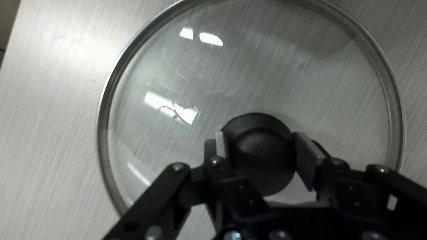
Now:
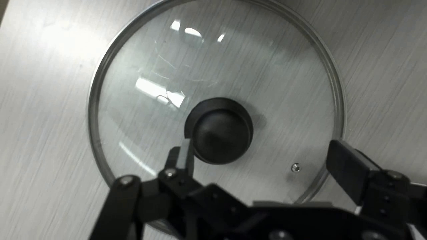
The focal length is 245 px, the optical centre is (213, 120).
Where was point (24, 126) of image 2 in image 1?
[36, 148]
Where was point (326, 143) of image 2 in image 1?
[379, 160]
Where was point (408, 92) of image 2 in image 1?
out of view
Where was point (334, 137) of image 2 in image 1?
[389, 153]
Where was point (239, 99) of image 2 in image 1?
[272, 111]
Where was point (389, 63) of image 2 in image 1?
out of view
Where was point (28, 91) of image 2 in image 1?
[40, 111]
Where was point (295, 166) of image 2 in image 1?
hidden
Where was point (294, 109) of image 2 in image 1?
[338, 121]
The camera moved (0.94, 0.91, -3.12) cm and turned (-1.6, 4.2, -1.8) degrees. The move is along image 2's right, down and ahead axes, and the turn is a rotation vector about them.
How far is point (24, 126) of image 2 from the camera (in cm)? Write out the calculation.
Match in image 1: (36, 148)
Lens distortion: small
With the camera's turn undone = (36, 148) rotated by (1.6, -4.2, 1.8) degrees = (7, 136)
Parallax in x = 7 - 24 = -17 px
Pixels from centre = 7 - 213 = -206 px
Depth = (focal length · move right - pixels from centre · move ahead) / parallax = (245 · 0.94 - (-206) · (-3.12)) / (-17) = (230.3 - 642.72) / (-17) = -412.42 / (-17) = 24.3 cm
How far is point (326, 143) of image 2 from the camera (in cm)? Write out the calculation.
Match in image 1: (379, 160)
Lens distortion: small
With the camera's turn undone = (379, 160) rotated by (1.6, -4.2, 1.8) degrees = (352, 156)
Parallax in x = 352 - 326 = 26 px
Pixels from centre = 352 - 213 = 139 px
Depth = (focal length · move right - pixels from centre · move ahead) / parallax = (245 · 0.94 - 139 · (-3.12)) / 26 = (230.3 - (-433.68)) / 26 = 663.98 / 26 = 25.5 cm
